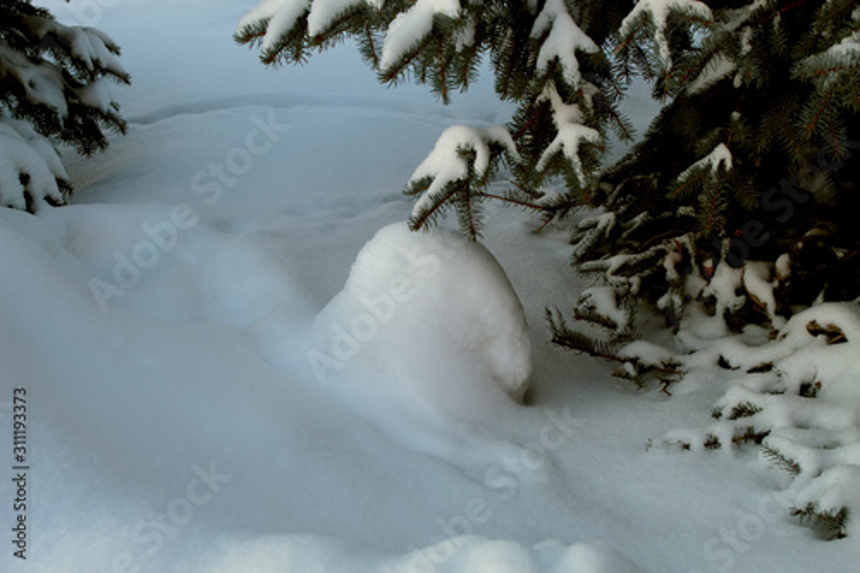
### How distant is the snow cap on branch at (456, 162) from the surface at (802, 460)? [m]
0.80 meters

### Work out how far the snow cap on branch at (456, 162) is from the camera's viewpoint. [m]
1.69 meters

### Is the surface at (802, 460) nearer to the camera than the surface at (666, 276), or the other way round?
The surface at (802, 460)

### Report the depth value at the surface at (277, 363). [m]
1.83 meters

### What's the distance to the surface at (470, 262) from the camera position? [m]
1.82 meters

